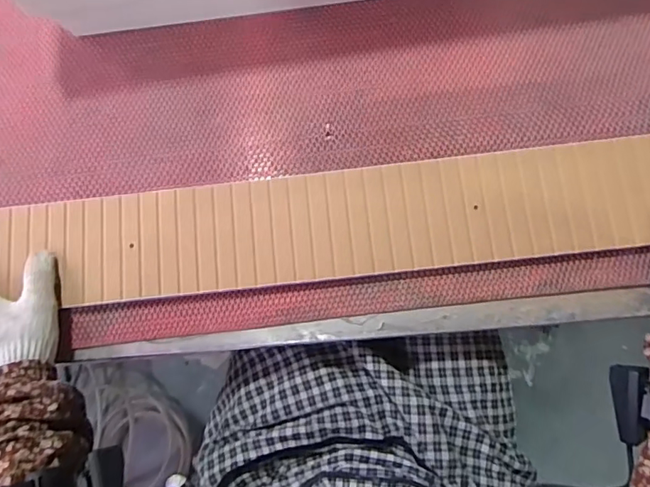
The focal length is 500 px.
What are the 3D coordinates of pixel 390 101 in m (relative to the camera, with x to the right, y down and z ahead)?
(0.073, -0.157, 0.556)

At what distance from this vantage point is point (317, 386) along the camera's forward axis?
549 mm

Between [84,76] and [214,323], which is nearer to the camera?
[214,323]

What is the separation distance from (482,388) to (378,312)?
0.491 ft

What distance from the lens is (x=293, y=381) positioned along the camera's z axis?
0.56 m

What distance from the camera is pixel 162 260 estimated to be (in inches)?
20.65

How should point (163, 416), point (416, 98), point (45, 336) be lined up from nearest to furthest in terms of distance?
point (45, 336)
point (416, 98)
point (163, 416)

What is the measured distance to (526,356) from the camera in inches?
44.17

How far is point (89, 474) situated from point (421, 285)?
13.81 inches

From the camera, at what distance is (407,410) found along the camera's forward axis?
1.679ft

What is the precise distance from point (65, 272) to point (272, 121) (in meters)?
0.27

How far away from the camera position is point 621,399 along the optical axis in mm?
460

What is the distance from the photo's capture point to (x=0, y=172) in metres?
0.58

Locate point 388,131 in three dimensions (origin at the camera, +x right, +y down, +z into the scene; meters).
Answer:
(0.070, -0.123, 0.551)

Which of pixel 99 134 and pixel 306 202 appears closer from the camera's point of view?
pixel 306 202

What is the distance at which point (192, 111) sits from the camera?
0.58m

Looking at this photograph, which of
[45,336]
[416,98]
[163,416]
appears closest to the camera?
[45,336]

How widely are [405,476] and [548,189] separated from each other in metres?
0.32

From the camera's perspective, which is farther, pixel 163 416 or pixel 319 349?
pixel 163 416

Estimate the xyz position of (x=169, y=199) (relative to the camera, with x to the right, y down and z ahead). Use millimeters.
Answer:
(-164, -47, 539)

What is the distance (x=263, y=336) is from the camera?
0.52m

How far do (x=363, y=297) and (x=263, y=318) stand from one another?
10.4 centimetres

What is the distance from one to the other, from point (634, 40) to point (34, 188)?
0.68 m
